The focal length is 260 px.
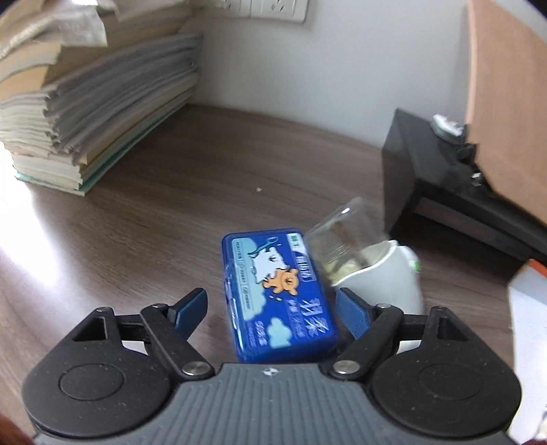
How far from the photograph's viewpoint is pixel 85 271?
0.569 feet

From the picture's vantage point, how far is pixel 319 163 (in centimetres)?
30.8

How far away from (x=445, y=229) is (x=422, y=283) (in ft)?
0.330

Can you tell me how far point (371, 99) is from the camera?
327mm

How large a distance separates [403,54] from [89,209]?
0.443 m

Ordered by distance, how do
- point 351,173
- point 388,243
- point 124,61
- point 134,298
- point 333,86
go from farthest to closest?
point 333,86
point 351,173
point 124,61
point 134,298
point 388,243

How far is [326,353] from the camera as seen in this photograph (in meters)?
0.139

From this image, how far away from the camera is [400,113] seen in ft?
0.924

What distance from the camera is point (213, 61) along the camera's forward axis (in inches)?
13.95

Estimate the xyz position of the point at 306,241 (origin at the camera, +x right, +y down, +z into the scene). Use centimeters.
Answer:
(2.2, 0.5, 16.4)

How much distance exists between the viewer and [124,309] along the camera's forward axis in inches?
6.30

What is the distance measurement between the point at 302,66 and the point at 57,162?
1.168ft

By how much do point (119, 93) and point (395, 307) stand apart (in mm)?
329

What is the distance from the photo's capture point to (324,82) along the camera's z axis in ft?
1.092

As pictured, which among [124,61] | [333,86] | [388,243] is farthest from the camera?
[333,86]

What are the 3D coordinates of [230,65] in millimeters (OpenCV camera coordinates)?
(-70, -279, 354)

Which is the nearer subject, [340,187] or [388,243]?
[388,243]

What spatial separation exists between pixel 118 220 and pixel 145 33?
0.248m

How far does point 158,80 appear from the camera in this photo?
286mm

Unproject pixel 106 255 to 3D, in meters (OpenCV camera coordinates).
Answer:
(-0.144, 0.019, 0.187)

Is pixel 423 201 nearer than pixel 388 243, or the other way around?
pixel 388 243

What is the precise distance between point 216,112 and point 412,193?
334 mm
